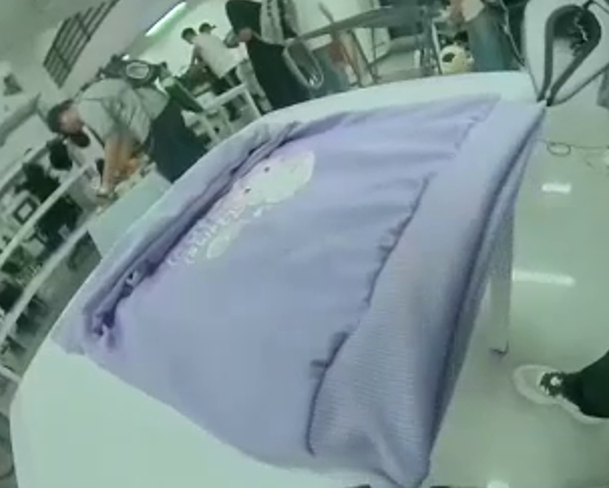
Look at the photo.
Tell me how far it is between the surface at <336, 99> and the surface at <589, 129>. 2.135 m
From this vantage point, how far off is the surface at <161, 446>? 0.171 m
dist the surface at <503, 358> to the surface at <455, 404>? 0.225 m
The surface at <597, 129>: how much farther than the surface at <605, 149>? 0.228 m
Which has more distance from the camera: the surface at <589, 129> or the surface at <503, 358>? the surface at <589, 129>
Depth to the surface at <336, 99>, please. 0.639 m
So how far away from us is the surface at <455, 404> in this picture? 0.721 m
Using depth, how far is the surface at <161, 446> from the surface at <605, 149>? 2.319 m
